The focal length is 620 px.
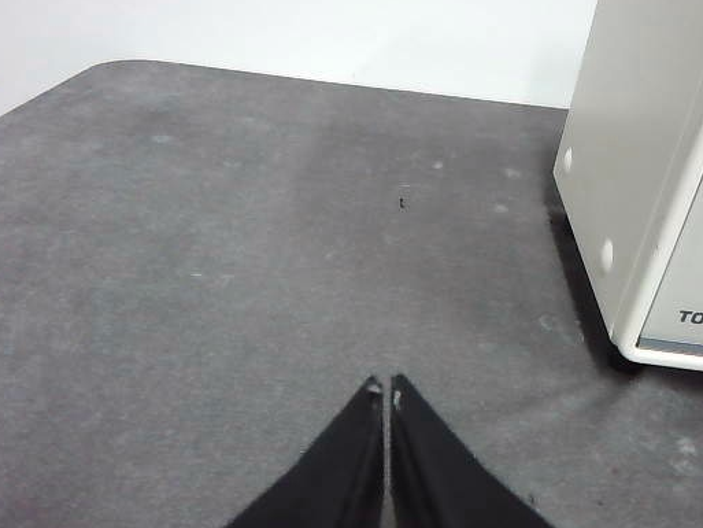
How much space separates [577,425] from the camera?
0.288 m

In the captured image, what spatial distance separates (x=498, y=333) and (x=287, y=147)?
0.282m

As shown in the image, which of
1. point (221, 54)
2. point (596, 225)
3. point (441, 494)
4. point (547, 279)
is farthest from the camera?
point (221, 54)

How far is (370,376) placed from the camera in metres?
0.305

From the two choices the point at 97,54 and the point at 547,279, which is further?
the point at 97,54

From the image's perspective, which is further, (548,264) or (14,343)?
(548,264)

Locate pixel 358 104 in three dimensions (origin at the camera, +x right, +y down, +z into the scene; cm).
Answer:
(0.7, -16.9, 65.5)

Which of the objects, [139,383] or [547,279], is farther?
[547,279]

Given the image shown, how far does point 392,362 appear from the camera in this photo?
1.044 ft

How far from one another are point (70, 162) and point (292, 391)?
0.999 ft

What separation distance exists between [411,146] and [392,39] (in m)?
0.175

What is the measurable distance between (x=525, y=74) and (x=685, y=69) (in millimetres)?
460

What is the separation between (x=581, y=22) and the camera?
64.2 cm

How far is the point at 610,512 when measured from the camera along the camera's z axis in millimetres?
250

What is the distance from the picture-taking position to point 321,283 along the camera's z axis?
0.374 m

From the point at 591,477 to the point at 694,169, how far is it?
0.135 metres

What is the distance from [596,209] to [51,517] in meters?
0.296

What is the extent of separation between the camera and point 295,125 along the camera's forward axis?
0.592 meters

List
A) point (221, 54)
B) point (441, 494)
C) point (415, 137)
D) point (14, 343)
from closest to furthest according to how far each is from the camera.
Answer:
point (441, 494) → point (14, 343) → point (415, 137) → point (221, 54)

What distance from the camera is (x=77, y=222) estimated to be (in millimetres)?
417

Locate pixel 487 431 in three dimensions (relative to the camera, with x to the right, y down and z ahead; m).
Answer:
(0.062, 0.076, 0.283)

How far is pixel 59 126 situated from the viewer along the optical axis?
0.550 metres

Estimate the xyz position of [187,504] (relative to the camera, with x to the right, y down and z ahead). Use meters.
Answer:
(-0.062, 0.092, 0.246)
